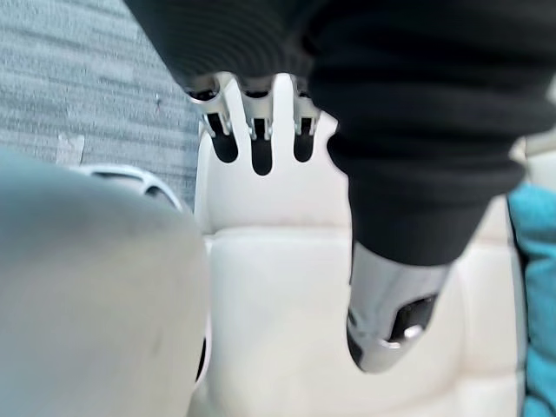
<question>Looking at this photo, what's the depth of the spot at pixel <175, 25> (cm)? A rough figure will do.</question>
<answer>The camera is 6 cm from the spot at pixel <175, 25>.</answer>
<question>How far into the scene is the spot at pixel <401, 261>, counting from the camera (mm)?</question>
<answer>That's 61 mm.</answer>
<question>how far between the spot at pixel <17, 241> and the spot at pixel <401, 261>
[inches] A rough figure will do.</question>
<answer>They're about 7 in apart.</answer>
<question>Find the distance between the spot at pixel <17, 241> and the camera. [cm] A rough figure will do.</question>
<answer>Roughly 12 cm from the viewpoint.</answer>
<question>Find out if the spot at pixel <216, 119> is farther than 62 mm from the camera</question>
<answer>Yes.</answer>
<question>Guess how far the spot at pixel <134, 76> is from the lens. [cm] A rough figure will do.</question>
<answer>60 cm or so.</answer>
